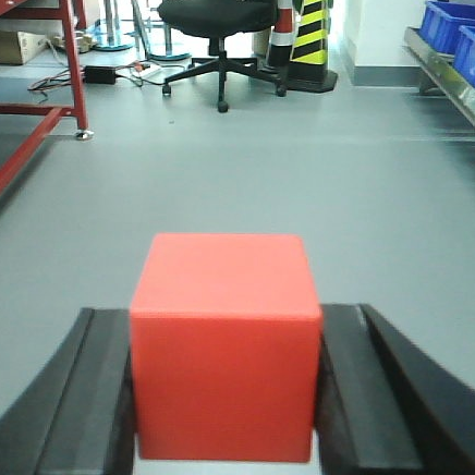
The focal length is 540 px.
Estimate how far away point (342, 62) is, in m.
3.419
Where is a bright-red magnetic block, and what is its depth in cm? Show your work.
Position in the image: (224, 312)
Edge pixels: (132, 348), (318, 348)
Size in the image = 318 - 132 = 186 px
True size ≈ 3.4 cm
Distance = focal length × true size / size in the image = 540 × 3.4 / 186 = 9.9 cm
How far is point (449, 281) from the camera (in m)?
1.608
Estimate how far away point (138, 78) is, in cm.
319.4
